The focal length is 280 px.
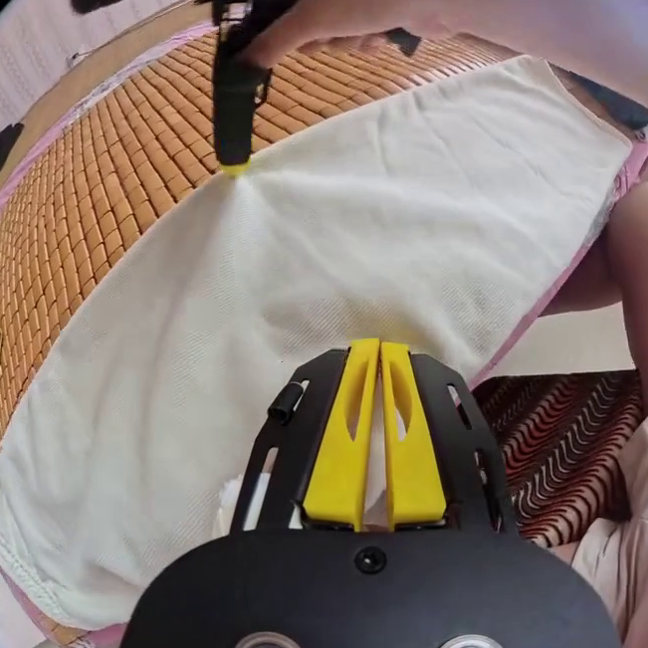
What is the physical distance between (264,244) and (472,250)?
147 mm

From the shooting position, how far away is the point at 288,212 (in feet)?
0.663

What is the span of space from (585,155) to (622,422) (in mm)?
324

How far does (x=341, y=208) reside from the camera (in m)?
0.199

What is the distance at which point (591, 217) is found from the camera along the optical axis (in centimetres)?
17.7

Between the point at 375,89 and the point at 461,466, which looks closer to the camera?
the point at 461,466

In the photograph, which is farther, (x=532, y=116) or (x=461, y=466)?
(x=532, y=116)

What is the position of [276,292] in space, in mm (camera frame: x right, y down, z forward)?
(-31, -20, 181)

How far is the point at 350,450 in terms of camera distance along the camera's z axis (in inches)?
2.86

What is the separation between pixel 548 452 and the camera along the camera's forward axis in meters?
0.236

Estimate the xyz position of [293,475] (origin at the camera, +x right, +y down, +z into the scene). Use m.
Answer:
(-0.009, 0.039, 0.067)

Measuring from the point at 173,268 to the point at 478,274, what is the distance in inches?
8.63

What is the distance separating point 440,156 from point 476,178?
0.038 meters

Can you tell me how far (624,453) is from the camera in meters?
0.146

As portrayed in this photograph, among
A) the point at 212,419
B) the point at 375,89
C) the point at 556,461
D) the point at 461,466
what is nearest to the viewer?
the point at 461,466

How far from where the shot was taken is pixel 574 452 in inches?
7.87

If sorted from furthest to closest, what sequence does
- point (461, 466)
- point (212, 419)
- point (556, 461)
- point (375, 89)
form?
point (375, 89)
point (556, 461)
point (212, 419)
point (461, 466)

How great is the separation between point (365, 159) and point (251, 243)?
0.119 meters

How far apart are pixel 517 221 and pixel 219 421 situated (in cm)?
25.9

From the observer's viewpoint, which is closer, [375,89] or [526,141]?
[526,141]

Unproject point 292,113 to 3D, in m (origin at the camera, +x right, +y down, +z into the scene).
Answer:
(-0.049, -0.244, 0.280)

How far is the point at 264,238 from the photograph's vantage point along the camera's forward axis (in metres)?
0.196

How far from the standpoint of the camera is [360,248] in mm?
186
